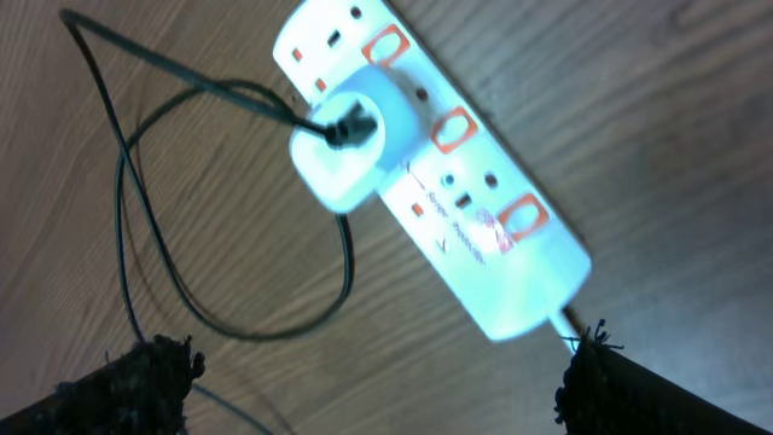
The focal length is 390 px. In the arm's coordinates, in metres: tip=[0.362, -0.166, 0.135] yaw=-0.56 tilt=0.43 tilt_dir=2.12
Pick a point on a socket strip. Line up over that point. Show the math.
Socket strip: pixel (500, 247)
Where the gripper would land: (470, 235)
Offset right in the image: about 0.016 m
Offset up in the image: about -0.004 m
Image right, in the arm's axes = (cos(yaw), sin(yaw)) = (cos(-0.56), sin(-0.56)) = (0.847, -0.531)
Image up, in the arm's axes = (-sin(yaw), cos(yaw)) = (0.531, 0.847)
Move = offset right * image right + offset up * image up = 0.016 * (0.847, -0.531) + (-0.004) * (0.531, 0.847) = (0.011, -0.012) m
Goal = tip + move = (0.362, -0.166) + (0.011, -0.012) = (0.373, -0.178) m
Distance to move = sqrt(0.011^2 + (-0.012)^2) = 0.016 m
Lined up before the move (within 0.02 m)? 0.016 < 0.02, so yes
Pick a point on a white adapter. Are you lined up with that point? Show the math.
White adapter: pixel (344, 173)
Where the gripper would land: (470, 235)
Offset right in the image: about -0.054 m
Offset up in the image: about 0.032 m
Image right, in the arm's axes = (cos(yaw), sin(yaw)) = (cos(-0.56), sin(-0.56)) = (0.847, -0.531)
Image up, in the arm's axes = (-sin(yaw), cos(yaw)) = (0.531, 0.847)
Move = offset right * image right + offset up * image up = -0.054 * (0.847, -0.531) + 0.032 * (0.531, 0.847) = (-0.029, 0.056) m
Goal = tip + move = (0.362, -0.166) + (-0.029, 0.056) = (0.333, -0.110) m
Distance to move = sqrt((-0.029)^2 + 0.056^2) = 0.063 m
Lined up (within 0.02 m)? 0.063 >= 0.02, so no
